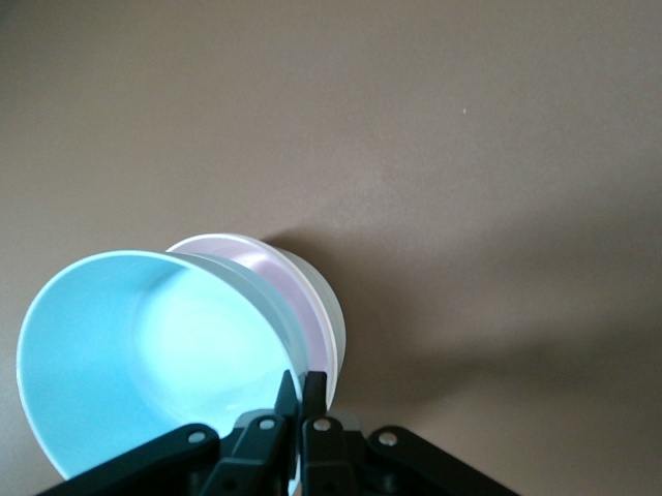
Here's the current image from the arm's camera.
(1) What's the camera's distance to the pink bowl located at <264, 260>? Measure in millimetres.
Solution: approximately 209 mm
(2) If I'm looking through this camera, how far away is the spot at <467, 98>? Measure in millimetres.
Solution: approximately 202 mm
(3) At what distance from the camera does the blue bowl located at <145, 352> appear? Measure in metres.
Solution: approximately 0.188 m
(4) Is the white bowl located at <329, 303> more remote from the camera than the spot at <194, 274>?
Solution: yep
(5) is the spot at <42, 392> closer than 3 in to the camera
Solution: nope
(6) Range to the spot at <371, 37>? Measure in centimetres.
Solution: approximately 21.9 cm
